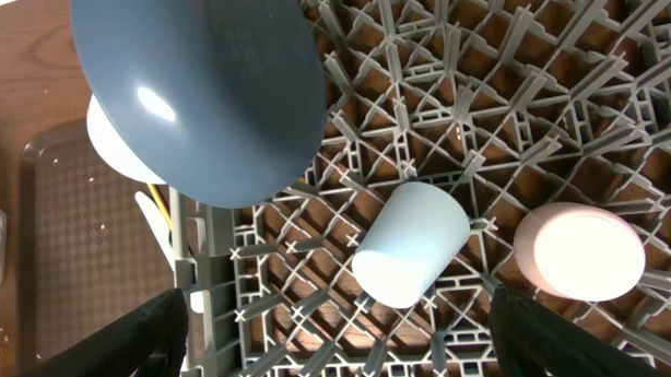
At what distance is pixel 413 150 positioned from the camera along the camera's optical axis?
0.36m

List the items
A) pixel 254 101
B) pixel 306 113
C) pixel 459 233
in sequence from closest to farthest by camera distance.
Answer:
pixel 254 101
pixel 306 113
pixel 459 233

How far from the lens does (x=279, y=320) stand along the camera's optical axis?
38.9 cm

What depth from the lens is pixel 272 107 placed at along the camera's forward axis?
22.7cm

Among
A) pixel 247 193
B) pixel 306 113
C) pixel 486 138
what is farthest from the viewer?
pixel 486 138

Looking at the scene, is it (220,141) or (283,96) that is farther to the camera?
(283,96)

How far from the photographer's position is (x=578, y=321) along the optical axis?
316mm

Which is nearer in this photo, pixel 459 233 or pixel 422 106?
pixel 459 233

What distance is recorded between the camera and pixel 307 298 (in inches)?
13.98

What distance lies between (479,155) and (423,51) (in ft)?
0.43

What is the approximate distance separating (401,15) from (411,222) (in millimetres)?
236

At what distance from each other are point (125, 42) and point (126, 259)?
357mm

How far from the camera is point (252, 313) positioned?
32.7 centimetres

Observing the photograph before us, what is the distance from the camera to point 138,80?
0.17 metres

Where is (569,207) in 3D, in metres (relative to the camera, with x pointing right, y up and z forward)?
(0.154, -0.012, 0.231)

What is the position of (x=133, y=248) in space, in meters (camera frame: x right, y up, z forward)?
(-0.254, -0.076, 0.444)

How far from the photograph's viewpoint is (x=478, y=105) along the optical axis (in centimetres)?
35.4

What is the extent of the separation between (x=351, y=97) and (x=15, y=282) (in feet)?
1.71

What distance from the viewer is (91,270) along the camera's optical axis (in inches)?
17.97

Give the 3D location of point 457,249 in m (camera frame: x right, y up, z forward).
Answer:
(0.102, -0.051, 0.296)

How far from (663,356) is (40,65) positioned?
78.8cm

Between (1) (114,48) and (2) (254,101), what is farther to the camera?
(2) (254,101)

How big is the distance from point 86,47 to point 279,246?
0.878 feet
